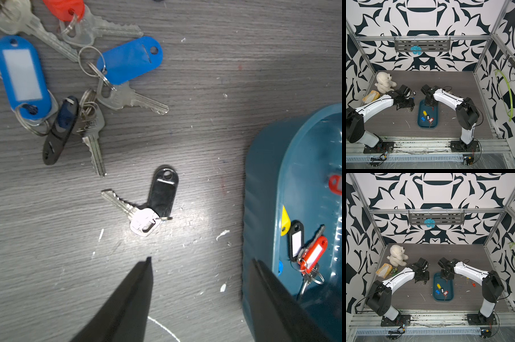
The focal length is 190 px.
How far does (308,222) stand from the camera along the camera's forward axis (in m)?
0.21

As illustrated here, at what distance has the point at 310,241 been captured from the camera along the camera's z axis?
0.21 metres

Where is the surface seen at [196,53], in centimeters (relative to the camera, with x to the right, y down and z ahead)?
(2.1, -9.0, 15.2)

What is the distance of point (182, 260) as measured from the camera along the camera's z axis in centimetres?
19.1

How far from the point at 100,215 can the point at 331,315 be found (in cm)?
29.2

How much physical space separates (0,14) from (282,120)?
0.21 m

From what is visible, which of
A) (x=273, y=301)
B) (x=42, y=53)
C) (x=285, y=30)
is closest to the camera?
(x=273, y=301)

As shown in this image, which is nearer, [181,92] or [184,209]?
[181,92]

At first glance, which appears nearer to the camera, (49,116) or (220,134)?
(49,116)

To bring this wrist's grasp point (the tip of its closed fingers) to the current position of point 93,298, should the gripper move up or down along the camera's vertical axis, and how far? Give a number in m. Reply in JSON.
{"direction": "down", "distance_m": 0.057}

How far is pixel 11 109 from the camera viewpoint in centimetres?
14.2

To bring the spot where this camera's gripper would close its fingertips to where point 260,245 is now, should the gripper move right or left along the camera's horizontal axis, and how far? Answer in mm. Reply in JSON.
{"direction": "right", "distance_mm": 62}

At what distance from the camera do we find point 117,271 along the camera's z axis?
18.0 cm

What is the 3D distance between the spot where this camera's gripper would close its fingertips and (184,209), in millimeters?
85

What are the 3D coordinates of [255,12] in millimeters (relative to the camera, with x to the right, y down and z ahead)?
(73, -128, 152)

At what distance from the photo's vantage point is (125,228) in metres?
0.17

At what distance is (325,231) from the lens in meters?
0.21

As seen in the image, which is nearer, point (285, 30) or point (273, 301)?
point (273, 301)

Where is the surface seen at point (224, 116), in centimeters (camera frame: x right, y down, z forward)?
(4.9, -4.6, 16.7)

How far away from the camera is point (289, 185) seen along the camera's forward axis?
19.1 centimetres

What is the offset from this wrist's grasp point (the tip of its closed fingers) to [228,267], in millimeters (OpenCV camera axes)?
(49, 49, 106)

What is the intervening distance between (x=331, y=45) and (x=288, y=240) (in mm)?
199

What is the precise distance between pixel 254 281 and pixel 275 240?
5.6 centimetres

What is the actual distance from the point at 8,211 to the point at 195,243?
151 millimetres

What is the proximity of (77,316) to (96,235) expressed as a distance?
7.3 centimetres

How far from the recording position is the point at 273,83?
168 millimetres

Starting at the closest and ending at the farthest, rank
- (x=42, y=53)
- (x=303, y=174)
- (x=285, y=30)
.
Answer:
1. (x=42, y=53)
2. (x=285, y=30)
3. (x=303, y=174)
